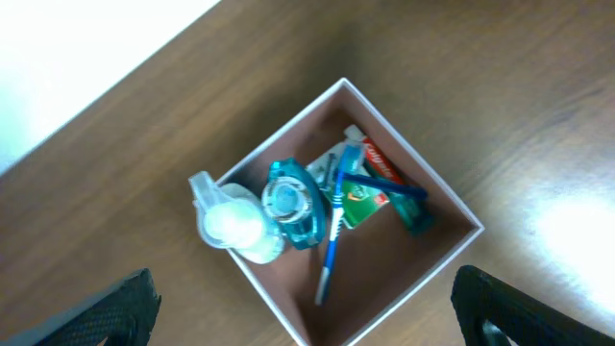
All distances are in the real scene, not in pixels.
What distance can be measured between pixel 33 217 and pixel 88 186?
8.5cm

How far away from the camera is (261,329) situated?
0.366 meters

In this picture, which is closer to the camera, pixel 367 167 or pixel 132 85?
pixel 367 167

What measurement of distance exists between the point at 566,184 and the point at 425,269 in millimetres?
220

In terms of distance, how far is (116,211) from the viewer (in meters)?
0.401

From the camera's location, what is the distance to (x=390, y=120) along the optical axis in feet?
1.280

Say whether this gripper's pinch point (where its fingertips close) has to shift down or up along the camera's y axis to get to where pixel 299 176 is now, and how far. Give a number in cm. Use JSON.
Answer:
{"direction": "up", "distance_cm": 3.2}

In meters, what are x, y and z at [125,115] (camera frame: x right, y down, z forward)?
(-0.248, -0.079, 0.420)

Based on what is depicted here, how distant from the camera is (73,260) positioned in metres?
0.395

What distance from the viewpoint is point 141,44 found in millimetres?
414

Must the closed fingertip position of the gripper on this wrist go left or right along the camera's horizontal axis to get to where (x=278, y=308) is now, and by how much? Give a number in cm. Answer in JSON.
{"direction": "left", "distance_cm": 2.7}

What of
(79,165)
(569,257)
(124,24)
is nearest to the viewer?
(569,257)

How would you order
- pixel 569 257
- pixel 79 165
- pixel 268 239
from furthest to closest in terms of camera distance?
pixel 79 165 > pixel 569 257 > pixel 268 239

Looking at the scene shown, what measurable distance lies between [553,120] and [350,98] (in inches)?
10.22

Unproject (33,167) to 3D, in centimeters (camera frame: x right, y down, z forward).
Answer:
(-37.5, -0.8, 42.0)

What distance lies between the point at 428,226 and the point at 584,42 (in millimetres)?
305

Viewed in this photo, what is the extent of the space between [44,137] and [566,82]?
0.685 meters

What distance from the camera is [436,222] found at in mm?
360

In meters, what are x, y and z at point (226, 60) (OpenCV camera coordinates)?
(-0.111, -0.154, 0.420)

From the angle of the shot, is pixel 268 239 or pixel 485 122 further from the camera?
pixel 485 122

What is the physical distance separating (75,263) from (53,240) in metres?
0.045

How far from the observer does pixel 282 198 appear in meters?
0.209

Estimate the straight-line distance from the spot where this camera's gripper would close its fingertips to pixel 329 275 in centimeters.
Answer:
26.9

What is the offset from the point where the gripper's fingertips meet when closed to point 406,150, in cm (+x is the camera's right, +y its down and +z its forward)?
(9.4, -5.6, 20.0)

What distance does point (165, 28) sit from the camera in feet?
1.376

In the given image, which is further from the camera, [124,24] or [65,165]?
[65,165]

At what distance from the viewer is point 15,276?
0.399 meters
